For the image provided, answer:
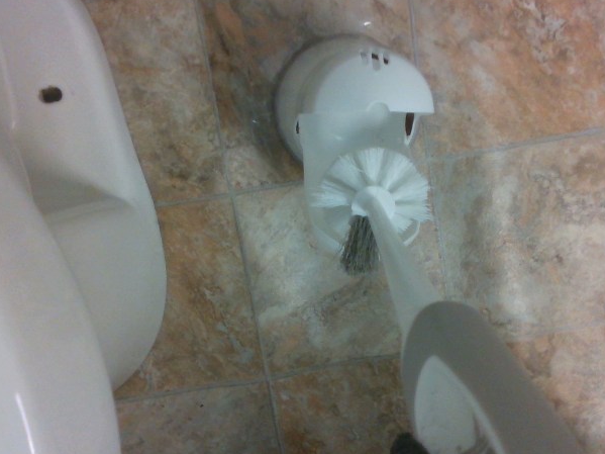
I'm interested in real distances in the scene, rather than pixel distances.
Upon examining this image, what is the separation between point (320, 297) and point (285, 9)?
0.282m

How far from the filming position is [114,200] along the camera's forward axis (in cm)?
56.9

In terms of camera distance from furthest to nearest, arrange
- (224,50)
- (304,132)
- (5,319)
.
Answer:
(224,50)
(304,132)
(5,319)

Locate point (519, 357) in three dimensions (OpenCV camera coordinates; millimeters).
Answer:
(226, 136, 644)

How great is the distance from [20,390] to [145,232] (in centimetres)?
36.2

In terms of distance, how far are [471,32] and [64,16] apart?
0.371 metres

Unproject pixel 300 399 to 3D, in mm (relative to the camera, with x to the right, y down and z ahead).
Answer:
(-2, 182, 648)

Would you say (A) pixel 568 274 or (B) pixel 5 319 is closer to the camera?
(B) pixel 5 319

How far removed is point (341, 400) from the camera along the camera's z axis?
64.9 centimetres

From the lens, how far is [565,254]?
2.048 ft

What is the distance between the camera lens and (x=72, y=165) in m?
0.570

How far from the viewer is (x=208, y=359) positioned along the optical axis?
0.636 metres

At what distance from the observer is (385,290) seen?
627 mm

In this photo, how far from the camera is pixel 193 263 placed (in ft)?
2.018

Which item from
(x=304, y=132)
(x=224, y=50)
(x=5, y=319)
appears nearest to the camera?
(x=5, y=319)

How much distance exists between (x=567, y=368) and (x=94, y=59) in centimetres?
56.1

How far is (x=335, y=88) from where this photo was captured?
1.367ft

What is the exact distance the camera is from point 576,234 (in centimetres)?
62.0

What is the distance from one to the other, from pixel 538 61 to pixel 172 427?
52.0cm

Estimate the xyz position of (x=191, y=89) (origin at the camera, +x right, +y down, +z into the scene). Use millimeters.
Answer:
(-105, -131, 582)

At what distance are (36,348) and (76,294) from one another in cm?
4.4

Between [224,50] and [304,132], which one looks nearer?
[304,132]
